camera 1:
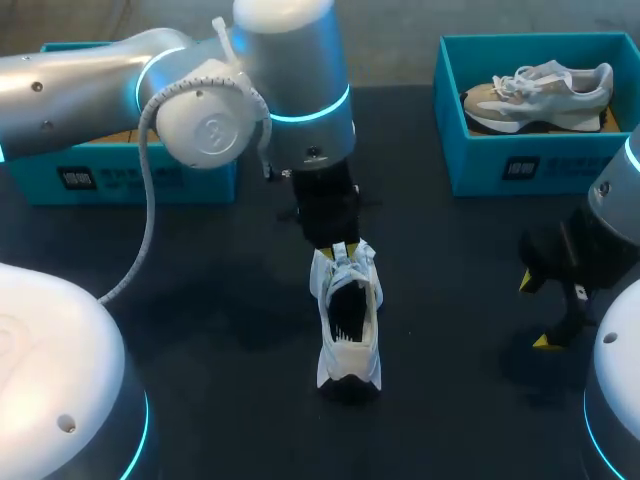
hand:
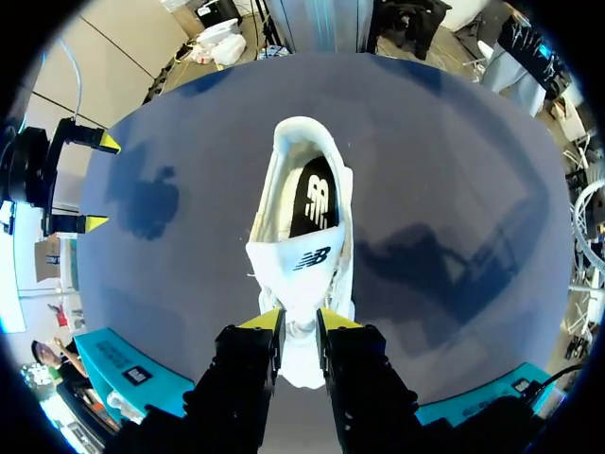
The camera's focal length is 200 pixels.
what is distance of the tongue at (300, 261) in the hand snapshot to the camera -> 12.5 cm.
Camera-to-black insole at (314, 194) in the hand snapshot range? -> 20.2 cm.
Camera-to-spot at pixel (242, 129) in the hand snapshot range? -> 27.7 cm.
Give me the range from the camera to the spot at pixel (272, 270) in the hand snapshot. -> 12.7 cm.
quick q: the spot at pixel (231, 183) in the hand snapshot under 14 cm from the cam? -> Nope.
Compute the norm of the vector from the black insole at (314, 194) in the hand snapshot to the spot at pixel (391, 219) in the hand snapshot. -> 10.8 cm.
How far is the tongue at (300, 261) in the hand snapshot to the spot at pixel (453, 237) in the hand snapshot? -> 22.9 cm.
